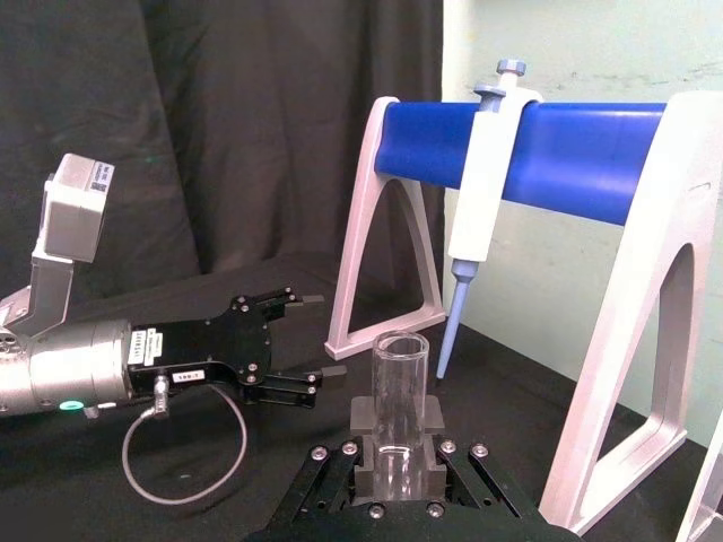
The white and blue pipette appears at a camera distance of 11.6 inches.
